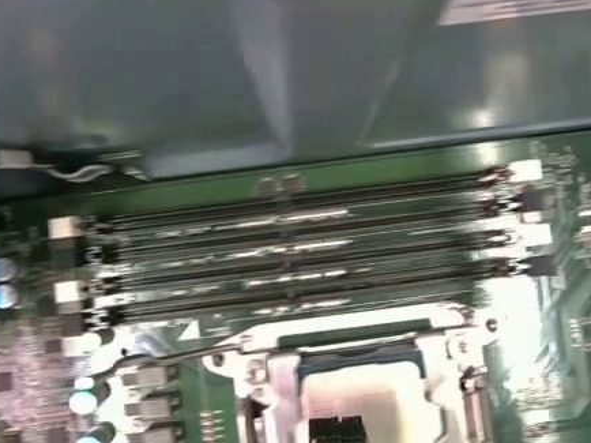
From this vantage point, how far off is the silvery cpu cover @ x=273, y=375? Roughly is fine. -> 18 cm
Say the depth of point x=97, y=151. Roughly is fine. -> 16 cm
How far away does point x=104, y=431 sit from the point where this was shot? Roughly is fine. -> 18 cm
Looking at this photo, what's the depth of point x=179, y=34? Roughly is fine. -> 8 cm
